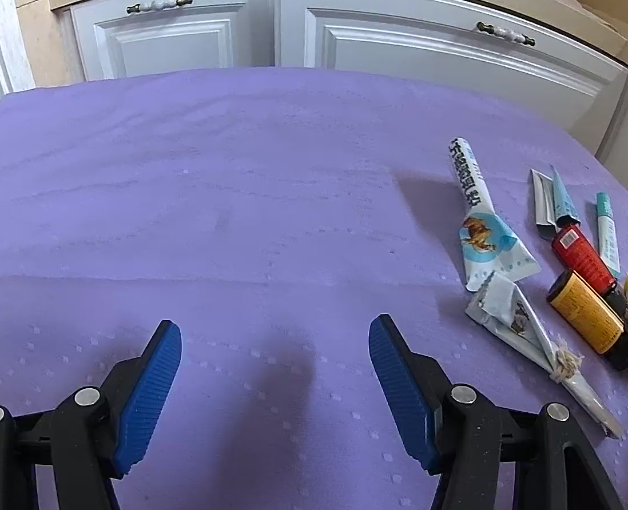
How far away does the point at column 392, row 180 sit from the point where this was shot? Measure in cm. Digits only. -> 23.3
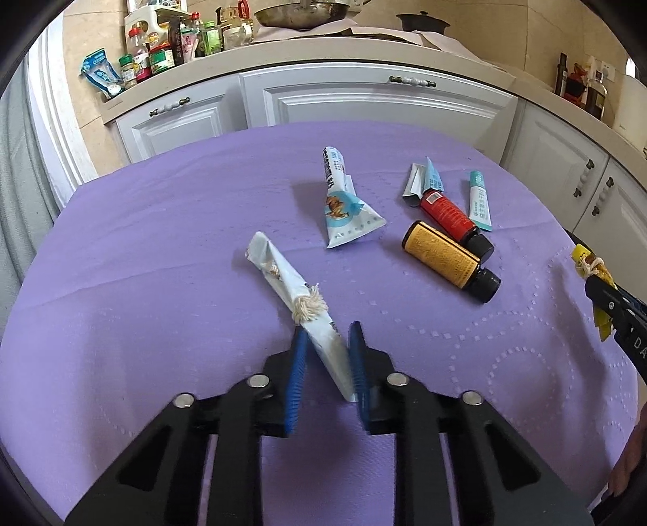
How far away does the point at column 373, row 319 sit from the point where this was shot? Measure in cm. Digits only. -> 13.7
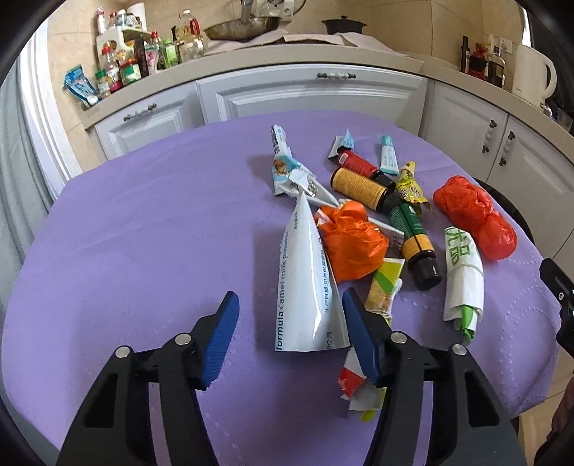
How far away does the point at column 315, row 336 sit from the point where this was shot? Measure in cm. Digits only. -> 10.3
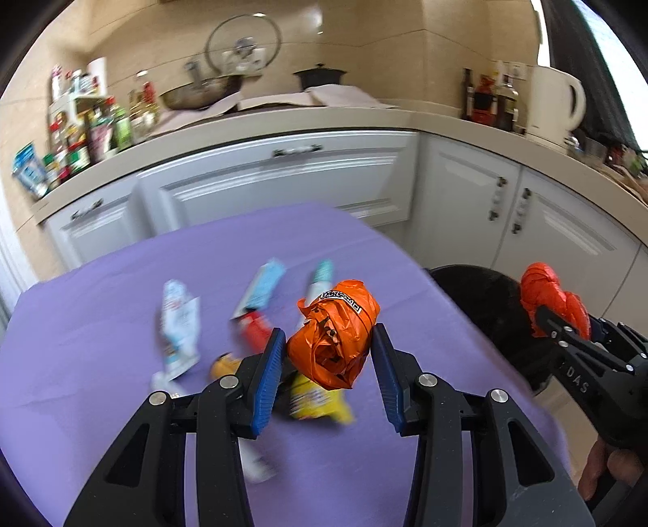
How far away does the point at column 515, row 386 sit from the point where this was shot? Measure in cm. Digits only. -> 14.9
